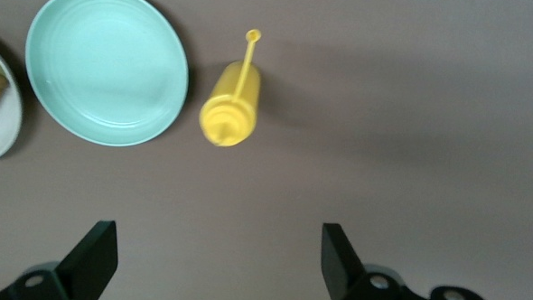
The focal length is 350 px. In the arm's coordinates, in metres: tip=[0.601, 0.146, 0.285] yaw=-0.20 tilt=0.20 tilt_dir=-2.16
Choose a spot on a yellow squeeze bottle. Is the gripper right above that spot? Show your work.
Yellow squeeze bottle: pixel (229, 113)
Going straight down, the gripper lands at: (244, 125)
Gap right in the picture ~ -0.012 m
Gap up in the picture ~ 0.011 m
Picture right, in the arm's axes = (cos(yaw), sin(yaw)) = (cos(-0.20), sin(-0.20)) = (0.980, -0.199)
Picture up, in the arm's axes = (-sin(yaw), cos(yaw)) = (0.199, 0.980)
Move = gap right * picture right + gap up * picture up = -0.012 * (0.980, -0.199) + 0.011 * (0.199, 0.980) = (-0.010, 0.013) m
Target = tip + move = (0.601, 0.146) + (-0.010, 0.013) = (0.591, 0.159) m
Length of the move = sqrt((-0.010)**2 + 0.013**2) = 0.016 m
Lined up (within 0.02 m)? 0.016 < 0.02, so yes
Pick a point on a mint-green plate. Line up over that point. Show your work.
Mint-green plate: pixel (106, 57)
Going straight down, the gripper lands at: (244, 125)
Gap right in the picture ~ -0.182 m
Gap up in the picture ~ 0.032 m
Picture right, in the arm's axes = (cos(yaw), sin(yaw)) = (cos(-0.20), sin(-0.20)) = (0.980, -0.199)
Picture up, in the arm's axes = (-sin(yaw), cos(yaw)) = (0.199, 0.980)
Move = gap right * picture right + gap up * picture up = -0.182 * (0.980, -0.199) + 0.032 * (0.199, 0.980) = (-0.172, 0.068) m
Target = tip + move = (0.601, 0.146) + (-0.172, 0.068) = (0.429, 0.214) m
Length of the move = sqrt((-0.172)**2 + 0.068**2) = 0.185 m
Lined up already (within 0.02 m)? 0.185 >= 0.02, so no
